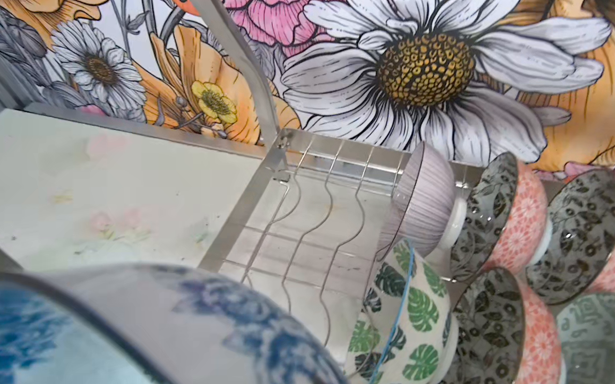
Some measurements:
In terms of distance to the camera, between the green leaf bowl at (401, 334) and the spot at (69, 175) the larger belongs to the spot at (69, 175).
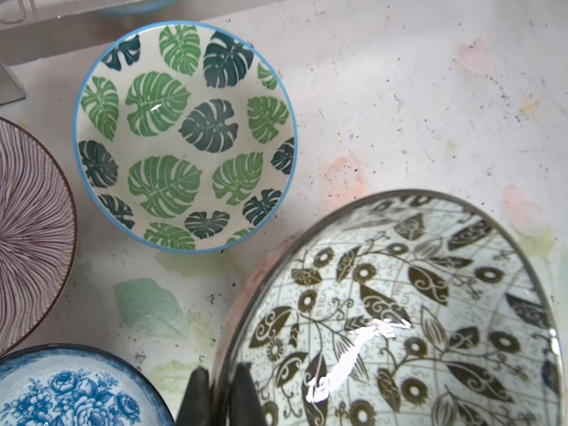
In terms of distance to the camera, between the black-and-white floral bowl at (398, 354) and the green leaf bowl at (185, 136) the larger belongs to the green leaf bowl.
